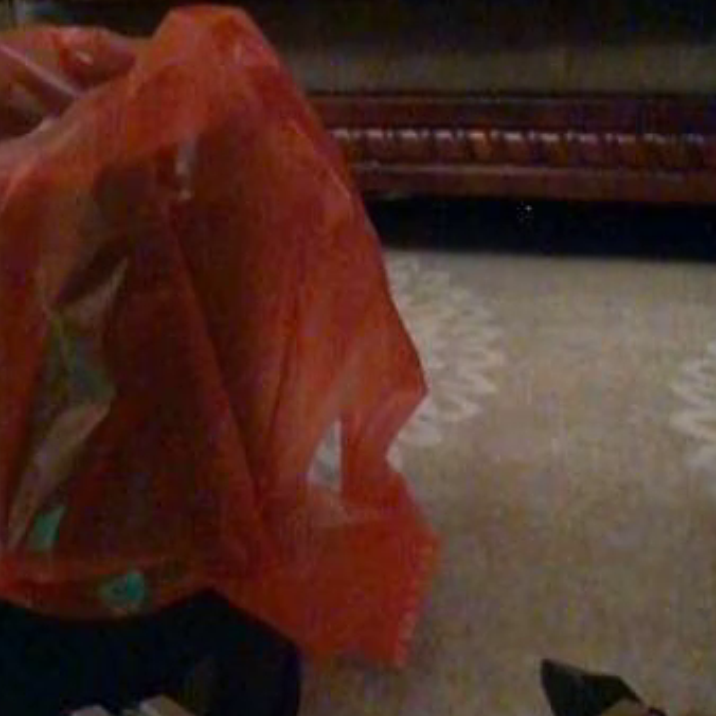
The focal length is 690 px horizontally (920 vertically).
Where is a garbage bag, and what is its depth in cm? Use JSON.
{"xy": [102, 236], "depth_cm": 22.8}
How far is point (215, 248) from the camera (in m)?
0.255
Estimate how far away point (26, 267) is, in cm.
22.1
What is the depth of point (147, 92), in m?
0.246
